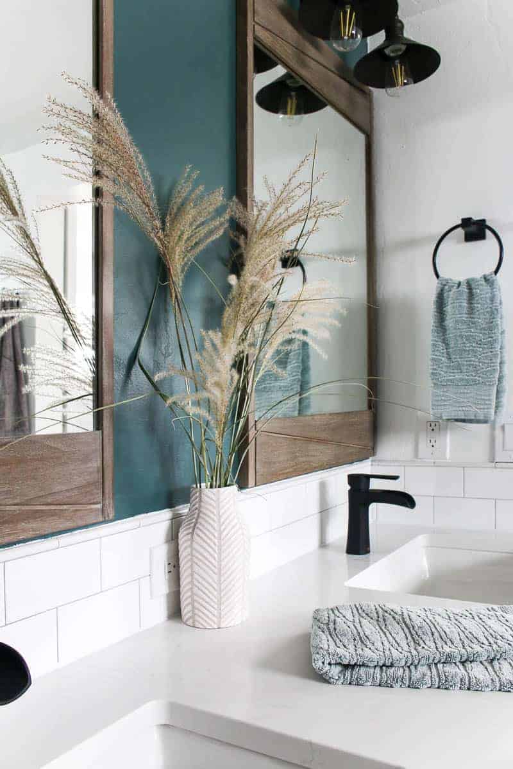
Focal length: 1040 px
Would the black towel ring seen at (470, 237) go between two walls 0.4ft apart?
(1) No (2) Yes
(1)
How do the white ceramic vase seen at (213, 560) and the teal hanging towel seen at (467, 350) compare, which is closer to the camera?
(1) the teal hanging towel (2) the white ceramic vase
(2)
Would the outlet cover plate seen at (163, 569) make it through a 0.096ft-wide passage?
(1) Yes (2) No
(2)
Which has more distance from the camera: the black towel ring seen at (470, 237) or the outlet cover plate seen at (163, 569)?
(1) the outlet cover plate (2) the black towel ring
(2)
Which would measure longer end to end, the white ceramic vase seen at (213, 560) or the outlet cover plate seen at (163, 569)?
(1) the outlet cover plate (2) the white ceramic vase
(2)
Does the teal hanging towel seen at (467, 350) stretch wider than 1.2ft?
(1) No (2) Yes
(1)
